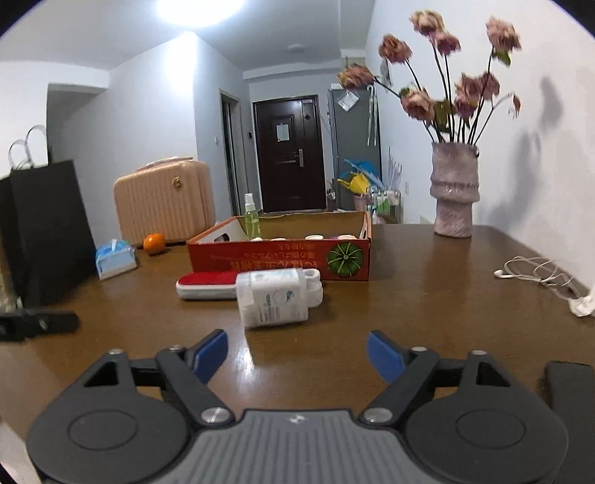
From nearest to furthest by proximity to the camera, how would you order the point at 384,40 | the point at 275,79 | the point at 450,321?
1. the point at 450,321
2. the point at 384,40
3. the point at 275,79

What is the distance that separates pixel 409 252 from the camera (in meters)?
0.550

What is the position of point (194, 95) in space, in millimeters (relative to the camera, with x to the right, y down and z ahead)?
(-1158, -1909, 2487)

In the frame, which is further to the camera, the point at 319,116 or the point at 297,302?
the point at 319,116

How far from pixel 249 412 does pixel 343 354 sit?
23.6 cm

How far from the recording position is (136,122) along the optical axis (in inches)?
102.12

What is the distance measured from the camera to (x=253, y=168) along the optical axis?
4.735m

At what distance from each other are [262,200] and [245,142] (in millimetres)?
1198

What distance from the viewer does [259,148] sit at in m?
4.740

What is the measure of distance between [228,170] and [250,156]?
3.217 feet

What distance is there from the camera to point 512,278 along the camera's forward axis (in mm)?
389

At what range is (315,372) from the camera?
26.0cm

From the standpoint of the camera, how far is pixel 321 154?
15.279 ft

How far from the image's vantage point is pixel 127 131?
8.661 ft

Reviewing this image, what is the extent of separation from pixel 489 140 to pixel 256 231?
0.778m

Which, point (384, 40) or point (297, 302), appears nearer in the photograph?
point (297, 302)

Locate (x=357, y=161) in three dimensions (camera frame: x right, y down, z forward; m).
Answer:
(0.644, -1.163, 2.841)
